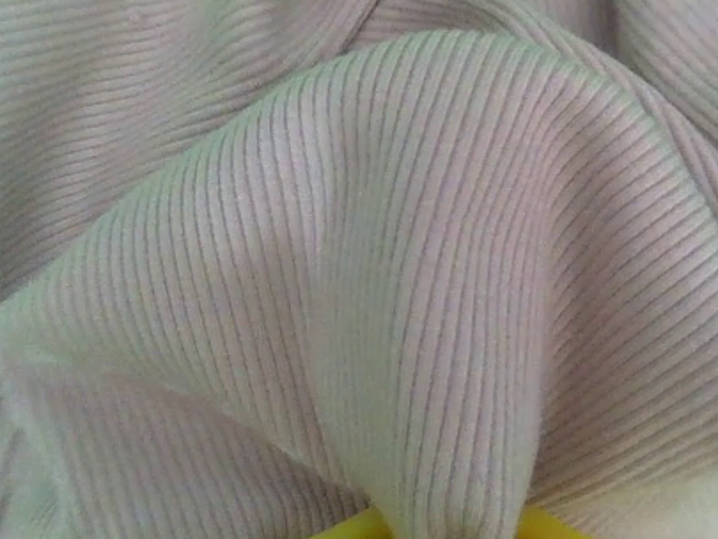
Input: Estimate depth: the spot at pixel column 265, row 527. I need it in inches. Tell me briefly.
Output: About 3.6 in.
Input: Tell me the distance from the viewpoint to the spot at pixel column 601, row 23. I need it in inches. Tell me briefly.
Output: Maybe 3.7 in.
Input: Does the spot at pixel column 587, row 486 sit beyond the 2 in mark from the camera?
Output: Yes
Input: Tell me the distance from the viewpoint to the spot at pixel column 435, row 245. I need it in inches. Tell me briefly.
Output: It's 2.9 in away.
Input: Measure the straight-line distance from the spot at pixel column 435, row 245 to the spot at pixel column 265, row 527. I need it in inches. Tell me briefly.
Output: Somewhere around 1.8 in.
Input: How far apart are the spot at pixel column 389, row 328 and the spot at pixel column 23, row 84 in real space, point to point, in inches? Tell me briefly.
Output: The distance is about 2.8 in.
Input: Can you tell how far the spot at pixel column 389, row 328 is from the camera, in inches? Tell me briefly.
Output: 2.9 in, roughly.
